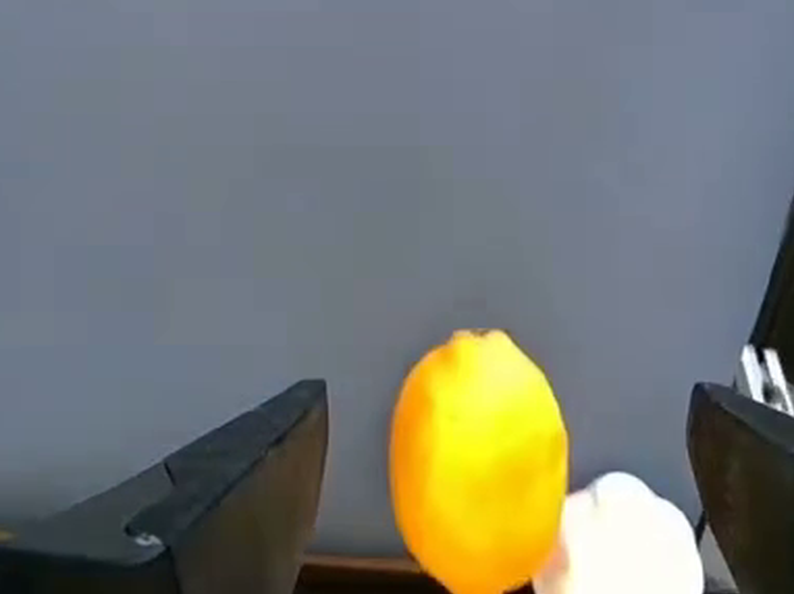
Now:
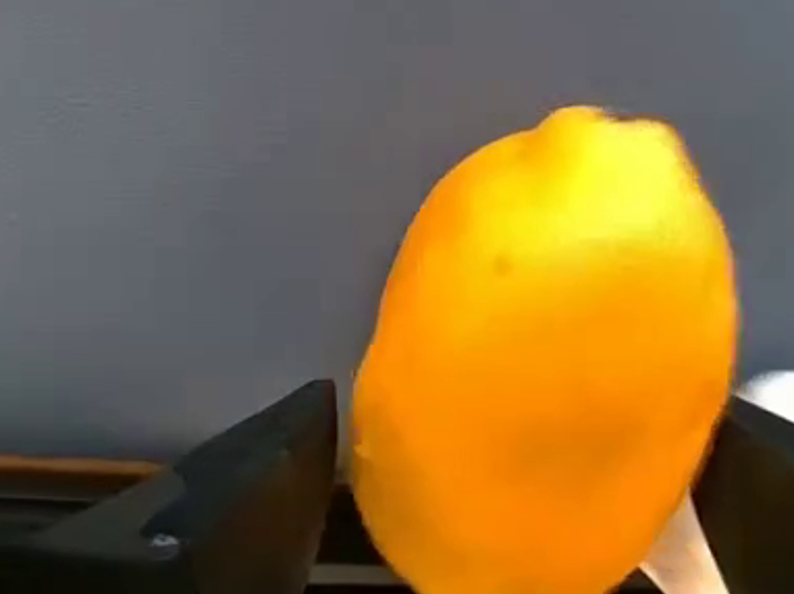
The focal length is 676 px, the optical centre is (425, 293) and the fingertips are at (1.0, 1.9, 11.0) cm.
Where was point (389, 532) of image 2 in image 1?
[433, 552]
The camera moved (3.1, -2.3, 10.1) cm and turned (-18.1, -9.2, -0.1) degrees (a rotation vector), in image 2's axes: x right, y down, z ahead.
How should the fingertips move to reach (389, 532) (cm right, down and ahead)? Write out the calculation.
Match in image 1: (433, 552)
Lens distortion: small
Corrected for the turn = (433, 552) rotated by (18.1, 9.2, 0.1) degrees = (539, 328)
Shift in y = 328 - 532 = -204 px
Pixels from centre = 328 - 293 = 35 px
Depth = (focal length · move down - pixels from centre · move ahead) / shift = (676 · (-2.3) - 35 · 10.1) / (-204) = (-1554.8 - 353.5) / (-204) = -1908.3 / (-204) = 9.4 cm
Right of the camera = (x - centre x) · depth / focal length = (389 - 425) · 9.4 / 676 = -0.5 cm
Down from the camera = (y - centre y) · depth / focal length = (532 - 293) · 9.4 / 676 = 3.3 cm
Offset = (right, down, depth) - fingertips = (-0.5, 3.3, 9.4) - (1.0, 1.9, 11.0) = (-1.5, 1.4, -1.6) cm
Between the fingers? yes
